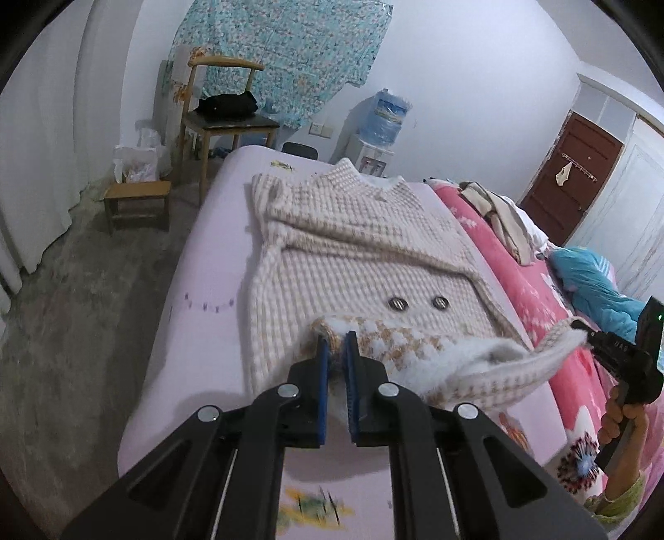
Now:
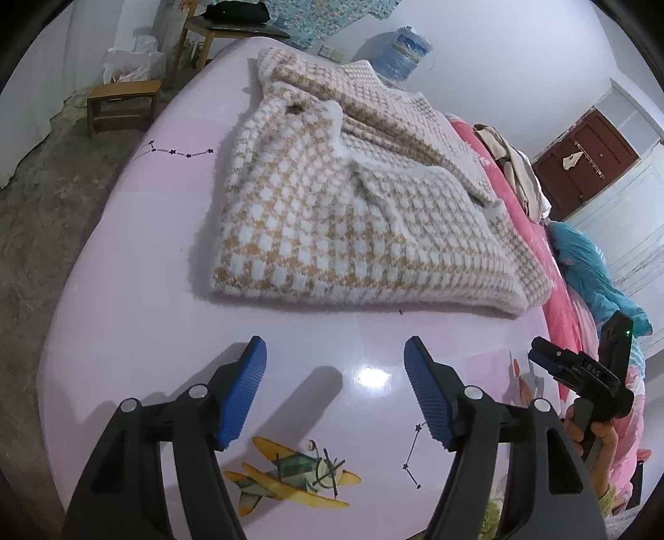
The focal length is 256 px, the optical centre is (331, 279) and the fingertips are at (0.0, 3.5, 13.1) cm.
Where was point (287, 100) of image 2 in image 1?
[280, 245]
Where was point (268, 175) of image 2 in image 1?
[276, 329]
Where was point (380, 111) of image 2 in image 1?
[358, 227]
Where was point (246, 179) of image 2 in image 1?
[262, 331]
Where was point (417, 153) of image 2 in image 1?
[396, 255]
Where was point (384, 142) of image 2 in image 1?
[365, 255]
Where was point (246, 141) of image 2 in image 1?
[256, 296]
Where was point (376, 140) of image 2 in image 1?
[358, 256]
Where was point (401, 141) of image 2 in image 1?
[381, 250]
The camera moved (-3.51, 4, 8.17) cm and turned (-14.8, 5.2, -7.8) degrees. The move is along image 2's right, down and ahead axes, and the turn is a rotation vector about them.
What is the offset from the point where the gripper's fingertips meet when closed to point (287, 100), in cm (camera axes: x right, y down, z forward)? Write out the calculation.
Match in image 1: (280, 245)
Lens distortion: too large to triangulate
Estimated depth ≈ 19.7 cm
Right of the camera ≈ -4.2 cm
Down from the camera ≈ -16.9 cm
From the fingertips = (right, down, depth) - fingertips = (-4.2, -16.9, 19.7) - (0.0, 3.5, 13.1) = (-4.2, -20.4, 6.6) cm
Between the fingers? no
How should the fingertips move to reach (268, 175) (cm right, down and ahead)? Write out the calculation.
Match in image 1: (276, 329)
Lens distortion: too large to triangulate
Estimated depth ≈ 13.8 cm
Right of the camera ≈ -3.7 cm
Down from the camera ≈ -6.0 cm
From the fingertips = (right, down, depth) - fingertips = (-3.7, -6.0, 13.8) - (0.0, 3.5, 13.1) = (-3.7, -9.5, 0.7) cm
Between the fingers? no
